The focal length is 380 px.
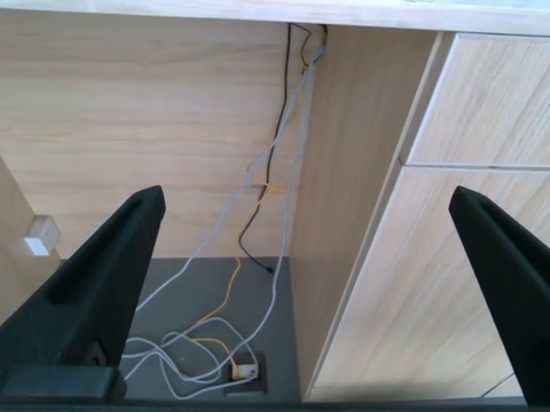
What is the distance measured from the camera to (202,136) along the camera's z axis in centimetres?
91.2

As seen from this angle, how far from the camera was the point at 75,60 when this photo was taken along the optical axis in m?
0.78

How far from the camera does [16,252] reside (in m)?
0.98

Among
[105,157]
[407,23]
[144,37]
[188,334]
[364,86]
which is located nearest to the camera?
[407,23]

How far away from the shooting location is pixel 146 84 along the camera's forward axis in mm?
819

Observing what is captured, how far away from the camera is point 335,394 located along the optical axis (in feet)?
2.71

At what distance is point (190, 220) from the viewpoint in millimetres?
1111

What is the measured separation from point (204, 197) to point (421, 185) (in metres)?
0.74

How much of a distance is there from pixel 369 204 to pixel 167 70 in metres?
0.55

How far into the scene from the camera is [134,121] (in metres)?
0.88

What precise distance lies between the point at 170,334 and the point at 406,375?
0.62m

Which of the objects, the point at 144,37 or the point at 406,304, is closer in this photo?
the point at 406,304

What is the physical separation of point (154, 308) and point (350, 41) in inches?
34.65

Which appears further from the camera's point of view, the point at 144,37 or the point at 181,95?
the point at 181,95

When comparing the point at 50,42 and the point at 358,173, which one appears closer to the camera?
the point at 358,173

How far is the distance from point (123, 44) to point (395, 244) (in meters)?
0.64

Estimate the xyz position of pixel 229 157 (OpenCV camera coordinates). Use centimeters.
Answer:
(-10.9, -11.4, 95.5)

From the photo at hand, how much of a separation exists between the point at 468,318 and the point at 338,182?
0.923 feet

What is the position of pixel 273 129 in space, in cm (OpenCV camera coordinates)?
(-0.4, -17.1, 90.1)

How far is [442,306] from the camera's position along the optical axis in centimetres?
55.0

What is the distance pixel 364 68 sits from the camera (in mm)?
479

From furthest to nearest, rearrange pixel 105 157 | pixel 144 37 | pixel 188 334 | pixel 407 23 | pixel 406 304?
pixel 188 334 > pixel 105 157 > pixel 144 37 > pixel 406 304 > pixel 407 23

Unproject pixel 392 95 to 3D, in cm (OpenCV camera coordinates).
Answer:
(11.6, -10.8, 38.7)
